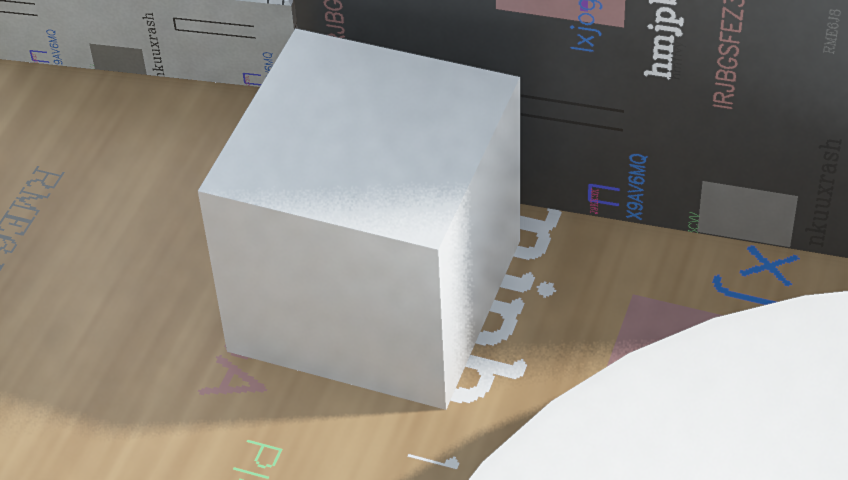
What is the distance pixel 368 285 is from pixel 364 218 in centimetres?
1.6

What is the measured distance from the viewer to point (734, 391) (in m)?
0.376

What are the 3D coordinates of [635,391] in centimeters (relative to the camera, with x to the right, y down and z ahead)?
(4.2, 3.0, 37.3)

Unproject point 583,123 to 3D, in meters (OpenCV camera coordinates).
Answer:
(0.035, -0.025, 0.412)

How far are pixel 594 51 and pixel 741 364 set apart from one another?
0.236 ft

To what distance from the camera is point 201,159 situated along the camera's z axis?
450mm

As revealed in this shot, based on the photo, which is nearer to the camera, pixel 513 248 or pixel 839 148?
pixel 839 148

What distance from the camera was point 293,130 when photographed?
384 mm

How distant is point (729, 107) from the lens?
397 millimetres

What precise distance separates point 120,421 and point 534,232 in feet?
0.336

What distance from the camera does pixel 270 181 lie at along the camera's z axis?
374mm

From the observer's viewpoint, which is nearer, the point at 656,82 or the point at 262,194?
the point at 262,194

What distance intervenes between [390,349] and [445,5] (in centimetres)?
7.3

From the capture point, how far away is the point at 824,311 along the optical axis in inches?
15.07

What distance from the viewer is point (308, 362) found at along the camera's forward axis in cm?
40.3

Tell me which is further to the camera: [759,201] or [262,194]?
[759,201]

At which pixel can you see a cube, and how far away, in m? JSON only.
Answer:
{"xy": [366, 215], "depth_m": 0.367}

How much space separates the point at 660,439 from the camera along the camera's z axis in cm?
37.0
